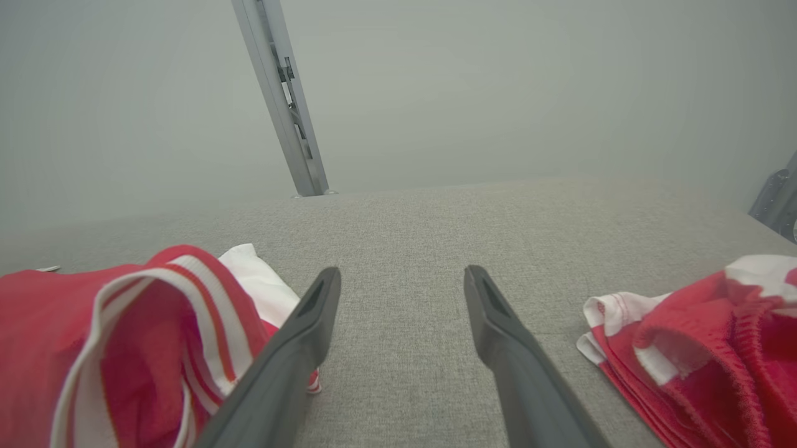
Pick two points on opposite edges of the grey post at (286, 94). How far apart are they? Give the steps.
Real size ≈ 7.5 cm
Opposite edges: (265, 100), (303, 90)
Apparent size = √((303 - 265)² + (100 - 90)²) = 39 px
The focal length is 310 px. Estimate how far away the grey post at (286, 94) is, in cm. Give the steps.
Distance = focal length · real size / apparent size = 310 · 7.5 / 39 = 59.6 cm
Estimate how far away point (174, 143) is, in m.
0.630
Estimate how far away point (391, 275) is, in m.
0.232
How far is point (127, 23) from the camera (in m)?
0.501
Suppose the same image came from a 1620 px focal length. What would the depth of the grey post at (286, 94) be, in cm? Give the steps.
Distance = focal length · real size / apparent size = 1620 · 7.5 / 39 = 311.5 cm
